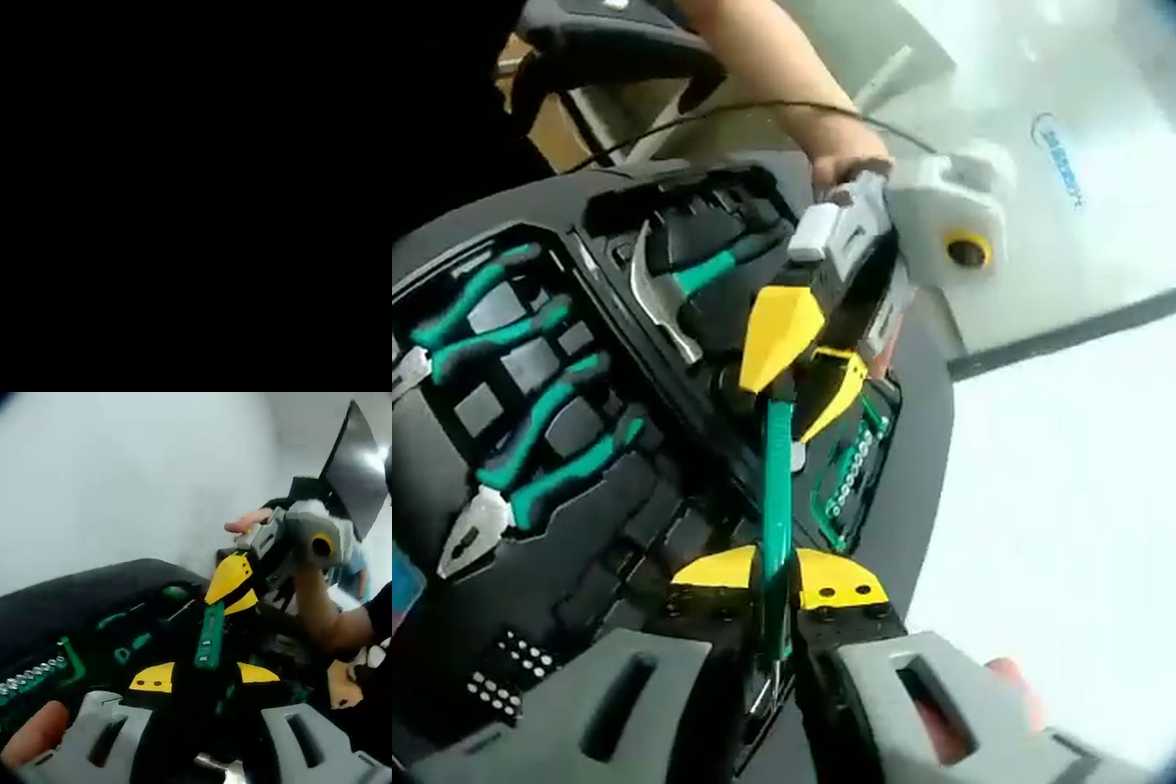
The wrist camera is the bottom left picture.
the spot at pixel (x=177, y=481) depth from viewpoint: 60.5cm
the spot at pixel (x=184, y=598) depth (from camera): 36.5cm
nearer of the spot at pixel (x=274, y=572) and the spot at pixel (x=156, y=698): The spot at pixel (x=156, y=698)
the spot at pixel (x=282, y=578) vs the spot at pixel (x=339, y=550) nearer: The spot at pixel (x=339, y=550)
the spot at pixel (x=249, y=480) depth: 107.0cm
